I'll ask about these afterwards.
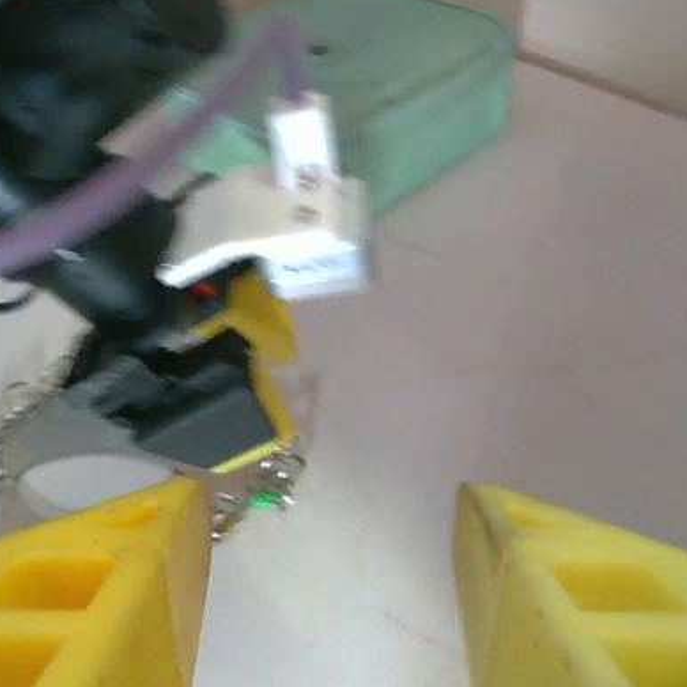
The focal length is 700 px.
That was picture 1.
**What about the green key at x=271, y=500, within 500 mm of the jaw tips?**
Yes.

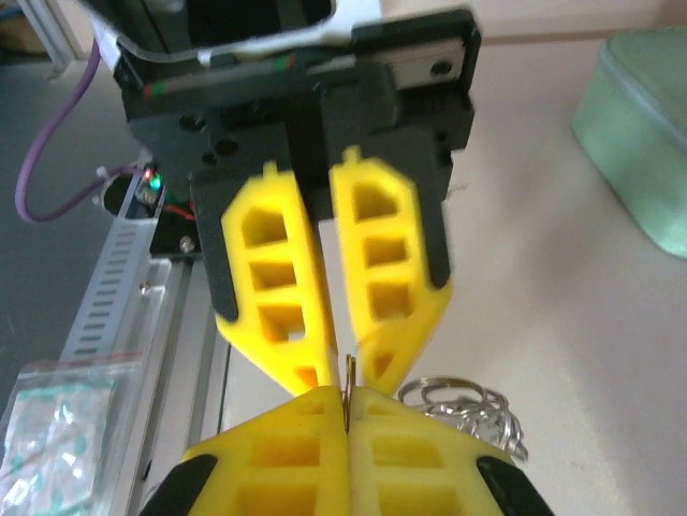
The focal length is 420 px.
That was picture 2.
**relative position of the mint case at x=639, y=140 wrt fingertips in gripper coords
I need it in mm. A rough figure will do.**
Right: 253 mm, then up: 1 mm, then forward: 301 mm.

